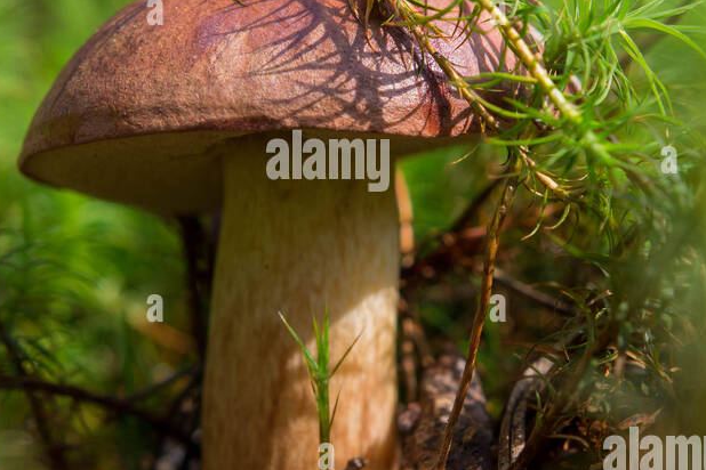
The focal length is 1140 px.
Query: Which object lies further away from the lens, the brown mushroom cap seen at (x=247, y=84) or the mushroom stem seen at (x=266, y=361)?
Result: mushroom stem
Query: If I drew a straight line from the mushroom stem seen at (x=266, y=361) to the mushroom seen at (x=278, y=235), how long would it be? (in mm) No need to be exact. Number only.
Result: 16
Query: How far back from the lens is the mushroom seen at (x=278, y=235)? (in mm) No need to be exact. Number only.
Result: 142
